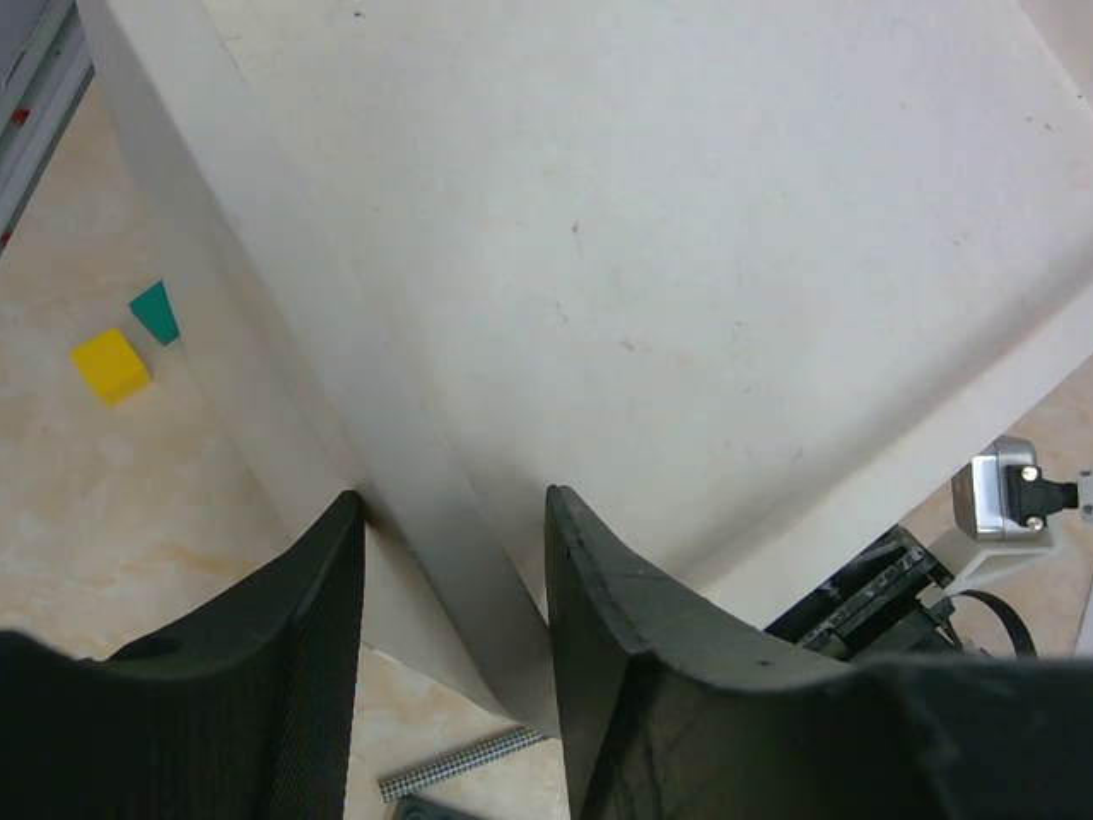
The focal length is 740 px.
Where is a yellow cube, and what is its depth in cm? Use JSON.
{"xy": [113, 368], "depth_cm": 34.6}
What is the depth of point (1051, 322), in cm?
19.6
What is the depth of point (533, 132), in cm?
17.6
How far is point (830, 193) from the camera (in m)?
0.195
